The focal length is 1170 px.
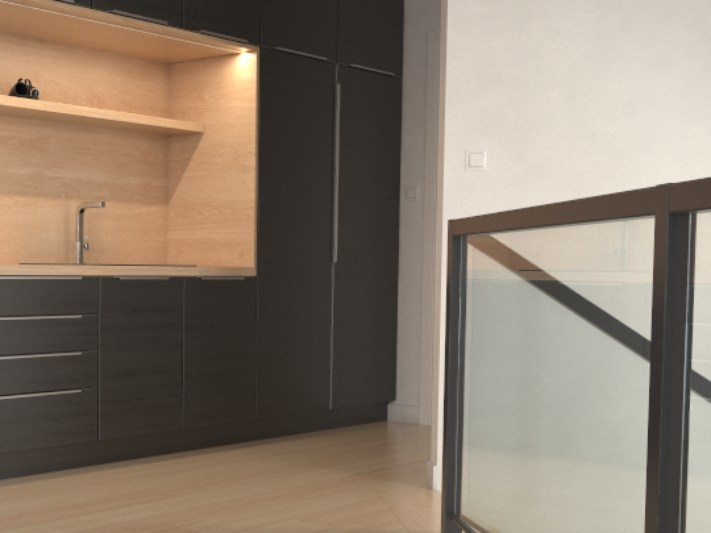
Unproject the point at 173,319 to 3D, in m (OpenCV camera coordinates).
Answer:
(-0.81, 0.23, 5.14)

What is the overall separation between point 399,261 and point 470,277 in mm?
3177

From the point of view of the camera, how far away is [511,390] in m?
2.96

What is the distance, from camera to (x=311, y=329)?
5940 millimetres

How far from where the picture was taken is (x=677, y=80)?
15.3ft

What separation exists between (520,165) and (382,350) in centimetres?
211

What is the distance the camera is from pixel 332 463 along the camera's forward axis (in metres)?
5.06

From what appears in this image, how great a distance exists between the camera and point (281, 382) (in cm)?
575

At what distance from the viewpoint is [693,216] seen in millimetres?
1976

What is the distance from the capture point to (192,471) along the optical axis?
15.6ft

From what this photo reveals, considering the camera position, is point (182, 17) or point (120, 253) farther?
point (120, 253)

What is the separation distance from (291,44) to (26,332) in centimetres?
211

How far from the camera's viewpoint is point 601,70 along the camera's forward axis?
462 centimetres

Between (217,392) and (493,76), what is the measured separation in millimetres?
1926

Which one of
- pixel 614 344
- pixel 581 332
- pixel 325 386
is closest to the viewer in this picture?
pixel 614 344

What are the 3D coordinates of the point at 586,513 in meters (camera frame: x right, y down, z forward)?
(0.47, 0.51, 2.42)

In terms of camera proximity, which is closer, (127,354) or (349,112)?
(127,354)

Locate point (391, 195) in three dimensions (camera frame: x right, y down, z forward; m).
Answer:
(0.19, -0.39, 6.50)

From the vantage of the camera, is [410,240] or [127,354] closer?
[127,354]

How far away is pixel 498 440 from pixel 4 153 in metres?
2.97

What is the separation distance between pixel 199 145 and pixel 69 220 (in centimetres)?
79

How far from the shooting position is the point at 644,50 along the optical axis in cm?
464

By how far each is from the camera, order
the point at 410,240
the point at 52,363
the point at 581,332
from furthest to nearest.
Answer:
1. the point at 410,240
2. the point at 52,363
3. the point at 581,332
